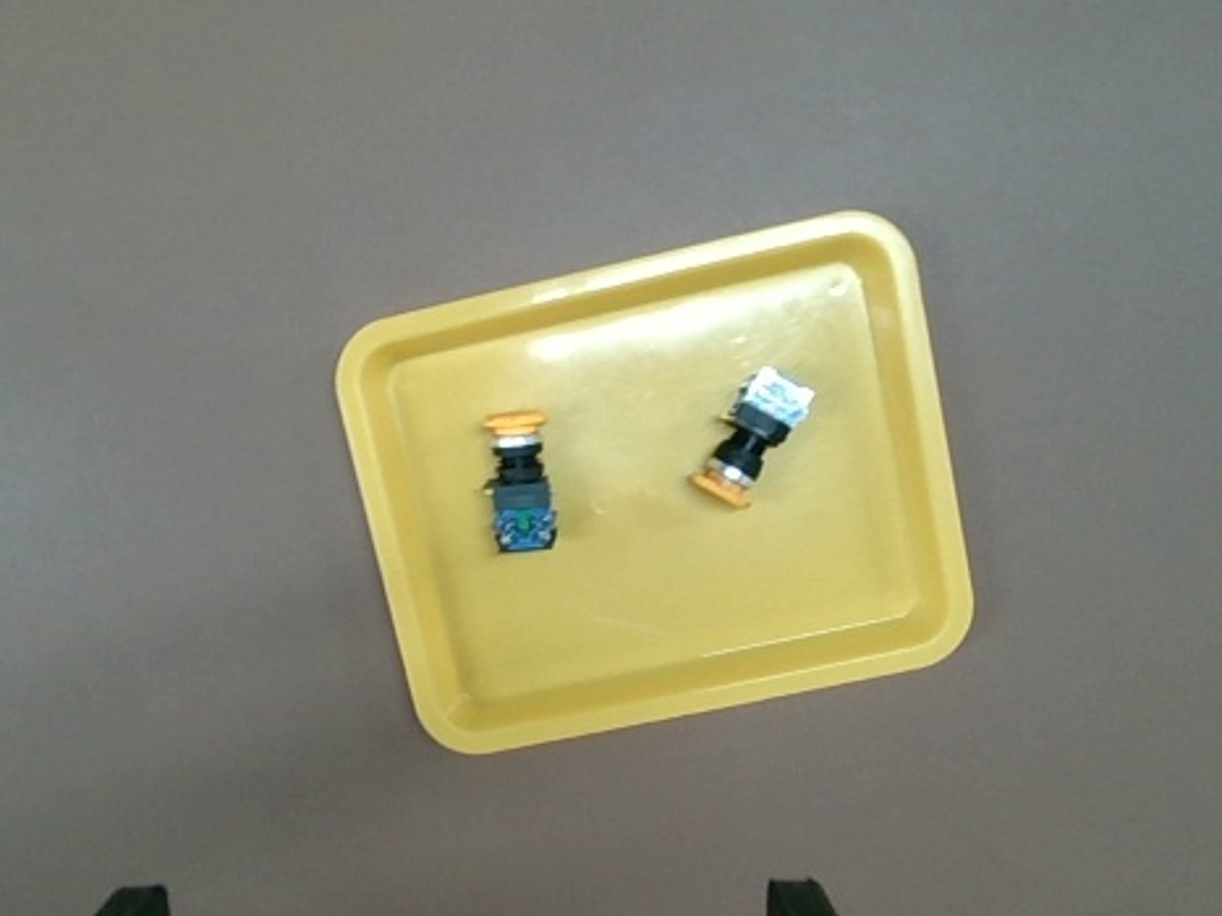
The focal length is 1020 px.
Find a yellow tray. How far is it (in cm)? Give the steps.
Position in the image: (673, 605)
Edge pixels: (374, 548), (942, 427)
Apparent size = √((942 − 374)² + (548 − 427)²) = 581 px
Real size ≈ 33.4 cm
Distance from the camera = focal length × real size / apparent size = 1020 × 33.4 / 581 = 58.6 cm
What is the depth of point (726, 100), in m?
0.573
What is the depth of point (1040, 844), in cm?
62.1
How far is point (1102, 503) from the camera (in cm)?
59.0
